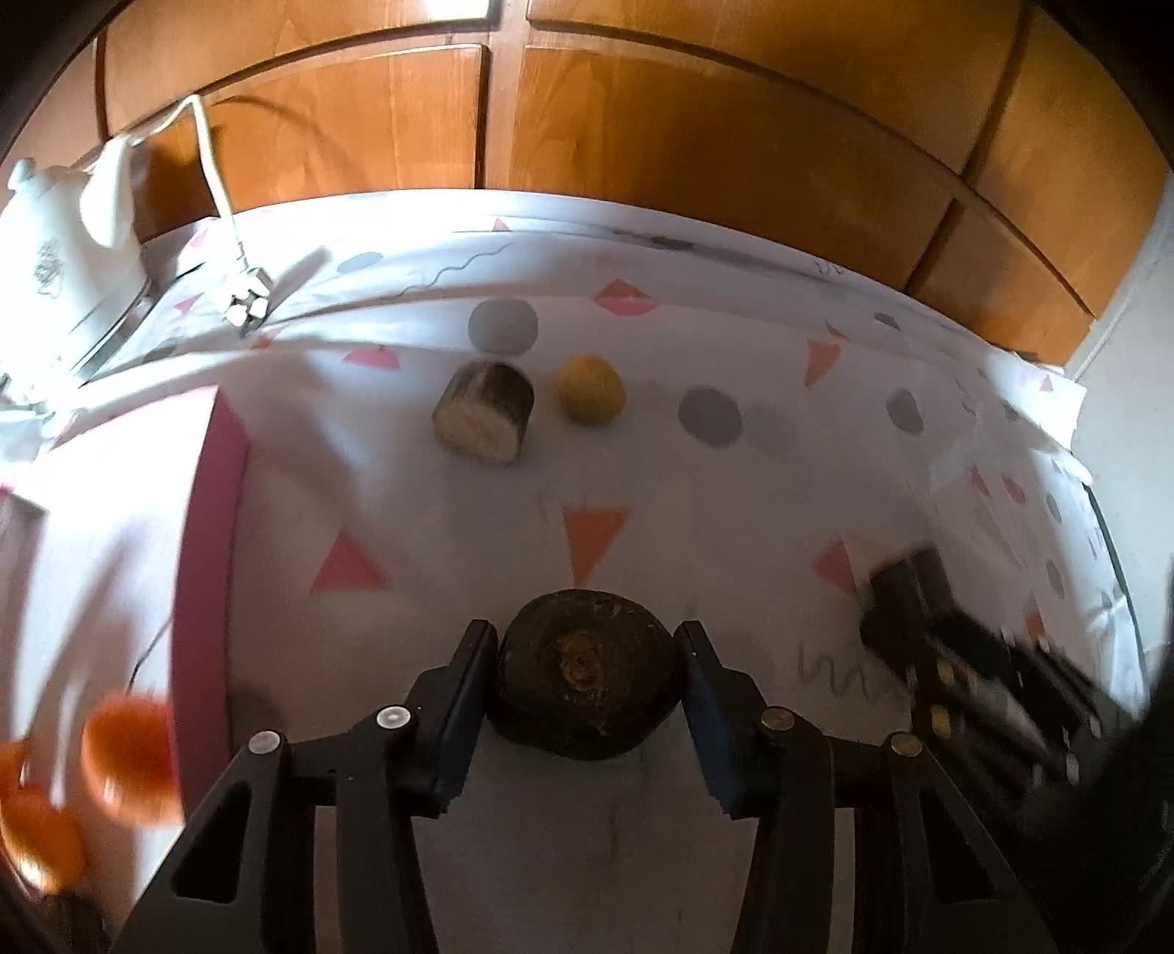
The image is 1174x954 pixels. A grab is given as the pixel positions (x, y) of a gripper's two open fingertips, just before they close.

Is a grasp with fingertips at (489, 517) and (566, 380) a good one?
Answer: No

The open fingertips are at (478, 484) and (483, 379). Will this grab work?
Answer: Yes

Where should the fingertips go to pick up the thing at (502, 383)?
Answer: [[434, 402], [547, 448]]

